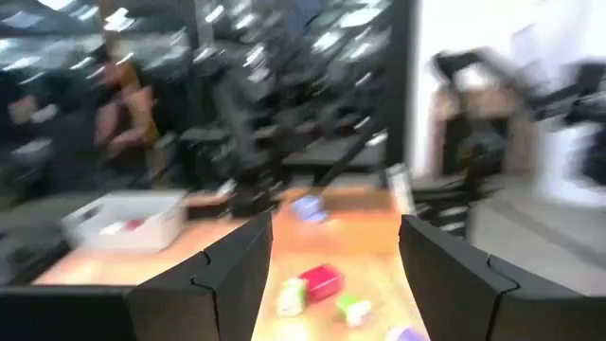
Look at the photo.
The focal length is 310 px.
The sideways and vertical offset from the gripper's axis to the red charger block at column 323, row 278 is 1.6 cm right and 26.3 cm down.
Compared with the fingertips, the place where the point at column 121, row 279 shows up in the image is lower.
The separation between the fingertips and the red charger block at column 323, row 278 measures 40.0 cm.
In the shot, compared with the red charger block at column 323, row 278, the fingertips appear higher.
